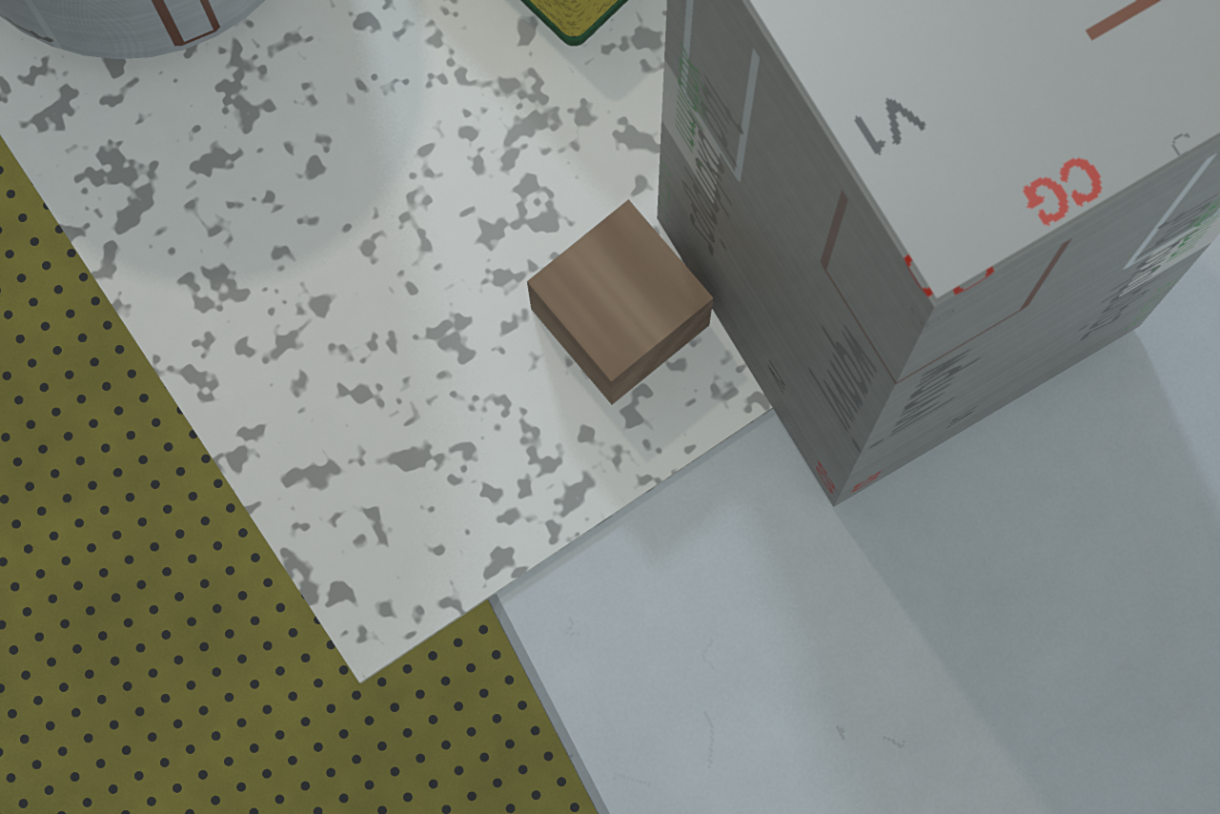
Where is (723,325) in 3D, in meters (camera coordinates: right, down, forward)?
(0.024, -0.017, 0.597)

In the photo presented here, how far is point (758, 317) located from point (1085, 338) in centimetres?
6.5

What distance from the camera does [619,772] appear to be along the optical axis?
586mm

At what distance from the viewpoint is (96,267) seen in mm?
603

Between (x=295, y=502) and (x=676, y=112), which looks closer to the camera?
(x=676, y=112)

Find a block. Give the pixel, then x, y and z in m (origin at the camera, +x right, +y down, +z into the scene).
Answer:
[620, 301], at (0.002, -0.021, 0.574)

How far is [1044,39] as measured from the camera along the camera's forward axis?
406mm

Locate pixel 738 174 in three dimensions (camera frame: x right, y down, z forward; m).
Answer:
(0.022, -0.039, 0.486)

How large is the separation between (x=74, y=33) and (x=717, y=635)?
181 mm

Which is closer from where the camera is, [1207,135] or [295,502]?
[1207,135]

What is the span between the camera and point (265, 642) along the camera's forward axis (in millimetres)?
1410

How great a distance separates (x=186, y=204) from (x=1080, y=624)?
0.678 ft

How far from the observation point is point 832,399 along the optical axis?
0.52 metres

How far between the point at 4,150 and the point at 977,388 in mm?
1004

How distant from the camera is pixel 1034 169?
0.40 m

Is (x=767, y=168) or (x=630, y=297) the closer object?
(x=767, y=168)

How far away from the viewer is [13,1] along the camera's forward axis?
580 mm

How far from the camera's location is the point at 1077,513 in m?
0.59
